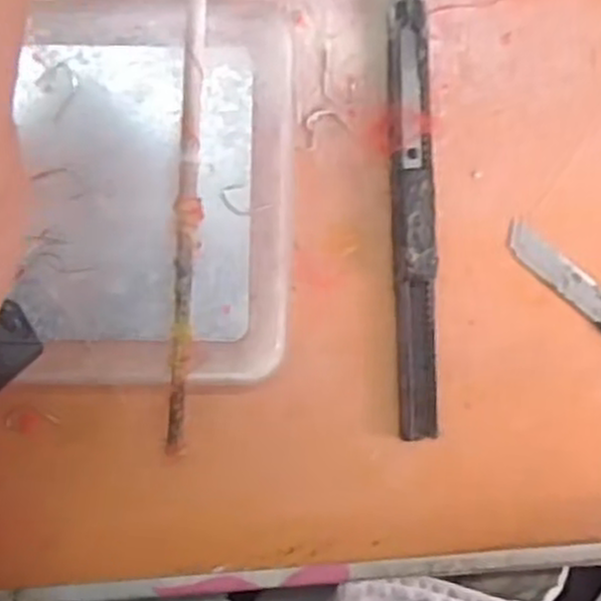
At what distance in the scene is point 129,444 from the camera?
226 mm

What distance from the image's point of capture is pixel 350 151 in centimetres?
23.9

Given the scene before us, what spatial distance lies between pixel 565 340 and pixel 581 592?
0.16m

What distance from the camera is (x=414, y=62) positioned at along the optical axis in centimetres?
23.7

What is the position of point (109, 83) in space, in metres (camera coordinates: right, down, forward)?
(-0.055, -0.062, 0.222)

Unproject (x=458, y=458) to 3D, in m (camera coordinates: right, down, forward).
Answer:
(0.048, 0.050, 0.249)

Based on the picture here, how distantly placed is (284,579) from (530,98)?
0.16m

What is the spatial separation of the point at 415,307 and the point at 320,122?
0.06 metres

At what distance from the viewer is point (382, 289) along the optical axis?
0.793 ft

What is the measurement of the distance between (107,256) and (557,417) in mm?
147

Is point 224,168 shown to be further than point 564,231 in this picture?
No

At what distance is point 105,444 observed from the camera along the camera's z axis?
225mm

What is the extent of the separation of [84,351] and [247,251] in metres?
0.06

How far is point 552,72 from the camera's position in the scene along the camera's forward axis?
249mm

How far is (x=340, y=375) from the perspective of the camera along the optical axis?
240 mm

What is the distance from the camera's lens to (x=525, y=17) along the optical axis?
9.69 inches

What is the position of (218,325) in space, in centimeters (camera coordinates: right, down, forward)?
(-2.5, 0.8, 23.2)

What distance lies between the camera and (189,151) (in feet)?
0.69

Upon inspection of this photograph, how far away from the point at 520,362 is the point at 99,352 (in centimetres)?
12.9
